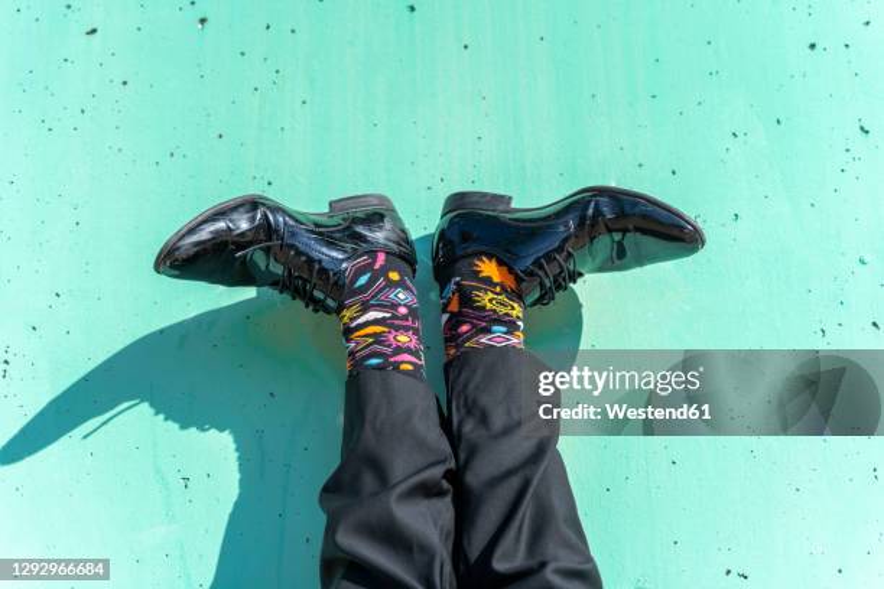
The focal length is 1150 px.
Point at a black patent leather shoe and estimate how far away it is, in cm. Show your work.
Pixel: (564, 236)
Endpoints: (434, 241), (702, 233)
Size in the image = sqrt((702 - 434)**2 + (241 - 233)**2) = 268 px
True size ~ 28.9 cm
Distance from the camera = focal length * true size / size in the image = 1150 * 28.9 / 268 = 124.0 cm
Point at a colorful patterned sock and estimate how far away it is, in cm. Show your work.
Pixel: (382, 316)
Endpoints: (371, 253), (389, 368)
Size in the image = sqrt((389 - 371)**2 + (368 - 253)**2) = 116 px
True size ~ 12.1 cm
Distance from the camera = focal length * true size / size in the image = 1150 * 12.1 / 116 = 120.0 cm
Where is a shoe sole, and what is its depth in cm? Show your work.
Pixel: (506, 204)
Endpoints: (445, 201), (702, 230)
Size in the image = sqrt((702 - 445)**2 + (230 - 201)**2) = 259 px
True size ~ 28.6 cm
Distance from the camera = focal length * true size / size in the image = 1150 * 28.6 / 259 = 127.0 cm
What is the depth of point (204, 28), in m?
1.386
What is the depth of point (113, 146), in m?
1.348
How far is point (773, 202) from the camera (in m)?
1.344
